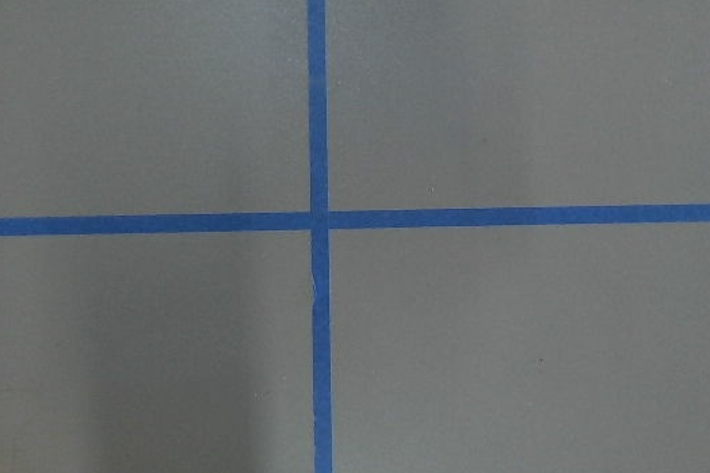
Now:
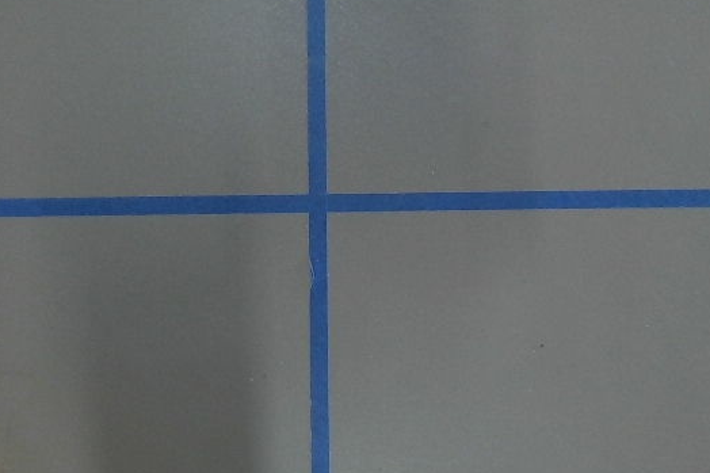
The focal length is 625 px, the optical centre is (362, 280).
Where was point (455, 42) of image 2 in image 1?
[454, 61]
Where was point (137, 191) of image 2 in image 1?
[141, 210]
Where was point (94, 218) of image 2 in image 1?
[99, 237]
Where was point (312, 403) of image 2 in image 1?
[315, 418]
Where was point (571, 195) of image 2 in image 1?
[569, 211]
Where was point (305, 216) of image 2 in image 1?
[307, 233]
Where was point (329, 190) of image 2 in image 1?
[331, 207]
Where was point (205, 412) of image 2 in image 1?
[209, 428]
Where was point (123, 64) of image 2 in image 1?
[127, 85]
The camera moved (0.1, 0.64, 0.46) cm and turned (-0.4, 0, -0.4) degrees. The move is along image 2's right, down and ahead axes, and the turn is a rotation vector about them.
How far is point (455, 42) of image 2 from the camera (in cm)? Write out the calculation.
In image 1: (454, 61)
Lens distortion: small
With the camera's turn undone = (454, 61) rotated by (0.4, 0, 0.4) degrees = (456, 57)
Disparity in y = 57 - 42 = 15 px
Pixels from centre = 57 - 280 = -223 px
Depth = (focal length * move down - pixels from centre * move ahead) / disparity = (625 * 0.64 - (-223) * 0.46) / 15 = (400 - (-102.58)) / 15 = 502.58 / 15 = 33.5 cm
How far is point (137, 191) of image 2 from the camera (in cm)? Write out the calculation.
In image 1: (141, 210)
Lens distortion: small
With the camera's turn undone = (141, 210) rotated by (0.4, 0, 0.4) degrees = (141, 204)
Disparity in y = 204 - 191 = 13 px
Pixels from centre = 204 - 280 = -76 px
Depth = (focal length * move down - pixels from centre * move ahead) / disparity = (625 * 0.64 - (-76) * 0.46) / 13 = (400 - (-34.96)) / 13 = 434.96 / 13 = 33.5 cm
